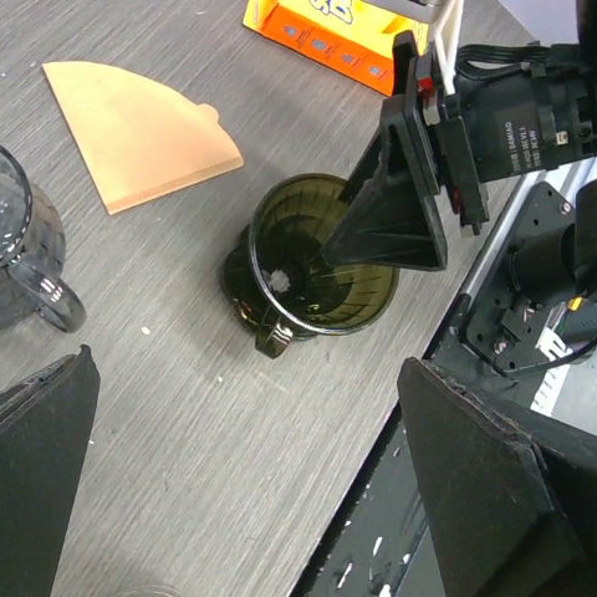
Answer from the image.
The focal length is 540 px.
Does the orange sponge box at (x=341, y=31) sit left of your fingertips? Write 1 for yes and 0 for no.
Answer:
0
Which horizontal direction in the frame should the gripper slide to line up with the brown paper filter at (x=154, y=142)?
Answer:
Left.
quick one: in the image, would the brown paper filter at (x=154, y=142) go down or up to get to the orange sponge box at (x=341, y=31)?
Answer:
Up.
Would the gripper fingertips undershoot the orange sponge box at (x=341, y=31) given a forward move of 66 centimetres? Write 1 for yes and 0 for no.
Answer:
0
